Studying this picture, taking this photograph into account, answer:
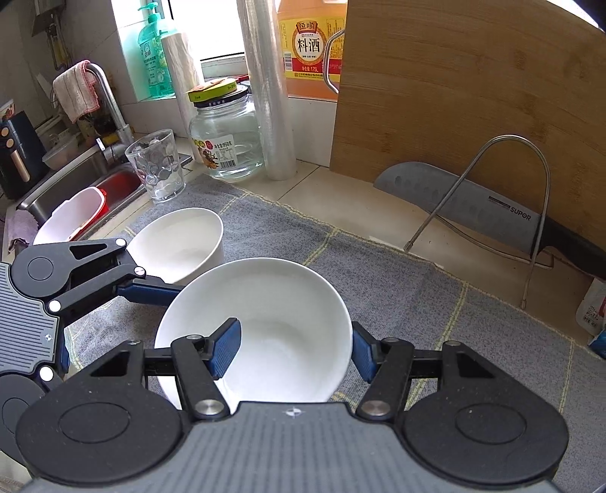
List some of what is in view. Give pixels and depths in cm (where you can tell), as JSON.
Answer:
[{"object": "sink", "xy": [76, 189]}, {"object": "glass tumbler", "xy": [157, 164]}, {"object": "plastic roll", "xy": [268, 87], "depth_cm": 30.7}, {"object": "glass jar", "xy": [227, 140]}, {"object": "white bowl", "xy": [261, 326], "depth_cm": 17.0}]

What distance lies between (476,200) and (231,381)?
0.807 feet

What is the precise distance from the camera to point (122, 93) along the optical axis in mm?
637

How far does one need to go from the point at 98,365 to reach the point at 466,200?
281 millimetres

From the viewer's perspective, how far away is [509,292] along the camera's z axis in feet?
0.74

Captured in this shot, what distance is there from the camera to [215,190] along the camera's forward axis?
0.40 m

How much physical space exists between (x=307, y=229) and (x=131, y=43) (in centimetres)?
74.3

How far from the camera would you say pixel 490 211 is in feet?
0.69

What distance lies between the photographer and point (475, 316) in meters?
0.22

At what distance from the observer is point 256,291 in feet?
0.56

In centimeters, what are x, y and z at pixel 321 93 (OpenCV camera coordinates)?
(3.8, -22.6, 33.7)

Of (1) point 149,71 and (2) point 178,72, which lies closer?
(2) point 178,72

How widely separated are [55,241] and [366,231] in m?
0.64

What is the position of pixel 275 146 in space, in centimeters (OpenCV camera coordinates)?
(-2.4, -15.6, 36.8)

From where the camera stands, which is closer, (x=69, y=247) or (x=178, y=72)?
(x=69, y=247)

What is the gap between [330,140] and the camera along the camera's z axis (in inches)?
14.90

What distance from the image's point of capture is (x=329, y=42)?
0.23m

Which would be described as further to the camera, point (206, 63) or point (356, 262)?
point (206, 63)
